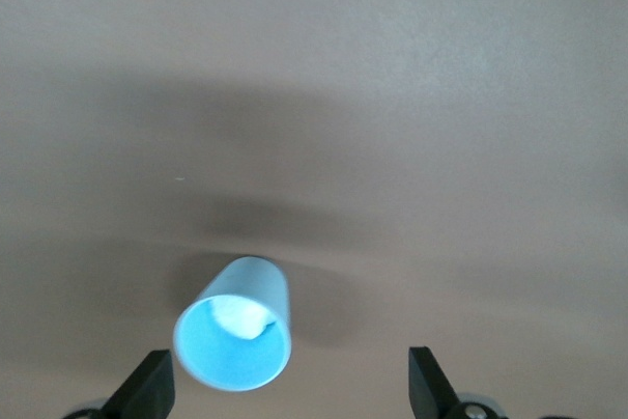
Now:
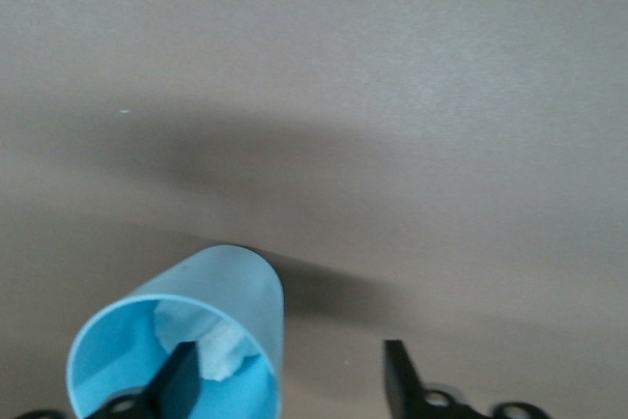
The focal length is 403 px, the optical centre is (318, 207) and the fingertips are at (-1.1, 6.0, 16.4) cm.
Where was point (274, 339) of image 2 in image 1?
[285, 313]
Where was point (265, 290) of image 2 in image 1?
[278, 285]
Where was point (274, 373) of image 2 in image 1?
[286, 331]
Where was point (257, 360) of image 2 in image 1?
[273, 326]
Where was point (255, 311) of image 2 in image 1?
[273, 299]
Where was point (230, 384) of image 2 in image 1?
[258, 340]
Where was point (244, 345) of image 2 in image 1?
[265, 318]
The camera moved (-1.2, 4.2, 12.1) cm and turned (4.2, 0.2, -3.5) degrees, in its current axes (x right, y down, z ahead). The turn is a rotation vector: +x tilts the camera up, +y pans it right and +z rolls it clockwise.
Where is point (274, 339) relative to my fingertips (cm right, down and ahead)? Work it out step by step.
In image 1: (285, 313)
Lens distortion: small
Corrected for the turn = (285, 313) rotated by (-4.2, -0.2, 3.5) degrees = (275, 343)
Shift in y = 343 − 339 = 4 px, too small to triangulate
Depth ≈ 15.9 cm
Right of the camera = (x − centre x) × depth / focal length = (274 − 318) × 15.9 / 403 = -1.7 cm
Down from the camera = (y − centre y) × depth / focal length = (339 − 207) × 15.9 / 403 = 5.2 cm
From the fingertips = (right, down, depth) − fingertips = (-1.7, 5.2, 15.9) − (-1.1, 6.0, 16.4) = (-0.6, -0.8, -0.5) cm
Between the fingers? yes
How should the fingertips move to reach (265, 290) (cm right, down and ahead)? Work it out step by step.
In image 1: (278, 285)
Lens distortion: small
Corrected for the turn = (278, 285) rotated by (-4.2, -0.2, 3.5) degrees = (270, 313)
Shift in y = 313 − 290 = 23 px
Pixels from centre = 313 − 207 = 106 px
Depth = (focal length × move down − pixels from centre × move ahead) / shift = (403 × 4.2 − 106 × 12.1) / 23 = (1692.6 − 1282.6) / 23 = 410 / 23 = 17.8 cm
Right of the camera = (x − centre x) × depth / focal length = (265 − 318) × 17.8 / 403 = -2.3 cm
Down from the camera = (y − centre y) × depth / focal length = (290 − 207) × 17.8 / 403 = 3.7 cm
From the fingertips = (right, down, depth) − fingertips = (-2.3, 3.7, 17.8) − (-1.1, 6.0, 16.4) = (-1.2, -2.3, 1.4) cm
Between the fingers? no
